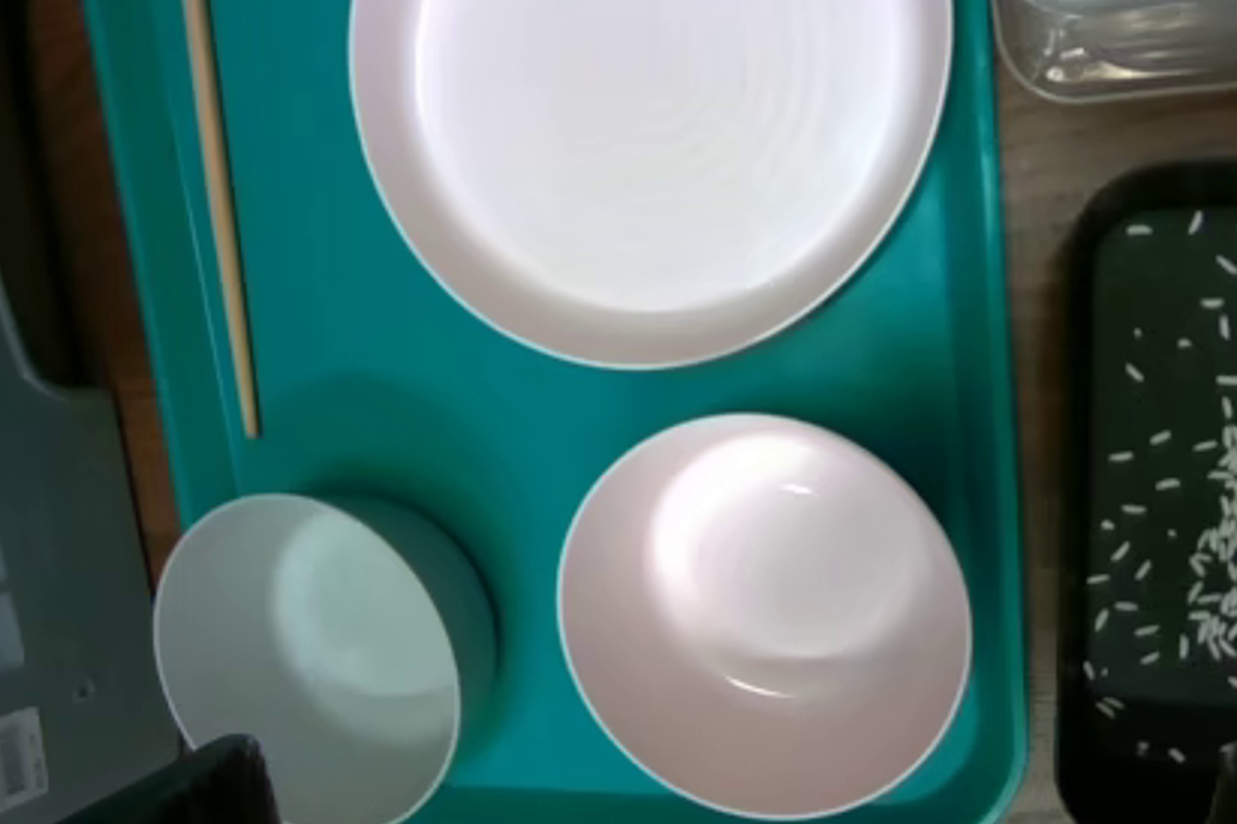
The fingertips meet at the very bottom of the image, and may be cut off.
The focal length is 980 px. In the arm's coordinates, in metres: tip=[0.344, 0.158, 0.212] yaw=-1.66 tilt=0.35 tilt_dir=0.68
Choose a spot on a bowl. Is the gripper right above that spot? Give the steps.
Bowl: at (762, 590)
Spot straight below the gripper: (912, 428)
Error right in the picture ≈ -0.044 m
Error up in the picture ≈ -0.052 m
Picture right, in the arm's axes = (cos(yaw), sin(yaw)) = (cos(-1.66), sin(-1.66)) = (-0.089, -0.996)
Picture up, in the arm's axes = (-sin(yaw), cos(yaw)) = (0.996, -0.089)
Move = error right · picture right + error up · picture up = -0.044 · (-0.089, -0.996) + (-0.052) · (0.996, -0.089) = (-0.048, 0.048) m
New position = tip + move = (0.344, 0.158) + (-0.048, 0.048) = (0.296, 0.206) m
Distance to move = √((-0.048)² + 0.048²) = 0.068 m
Lined up (within 0.02 m)? 0.068 ≥ 0.02, so no
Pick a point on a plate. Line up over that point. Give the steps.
Plate: at (648, 64)
Spot straight below the gripper: (912, 428)
Error right in the picture ≈ -0.084 m
Error up in the picture ≈ 0.110 m
Picture right, in the arm's axes = (cos(yaw), sin(yaw)) = (cos(-1.66), sin(-1.66)) = (-0.089, -0.996)
Picture up, in the arm's axes = (-sin(yaw), cos(yaw)) = (0.996, -0.089)
Move = error right · picture right + error up · picture up = -0.084 · (-0.089, -0.996) + 0.110 · (0.996, -0.089) = (0.117, 0.074) m
New position = tip + move = (0.344, 0.158) + (0.117, 0.074) = (0.461, 0.232) m
Distance to move = √(0.117² + 0.074²) = 0.138 m
Lined up to begin with (within 0.02 m)? 0.138 ≥ 0.02, so no
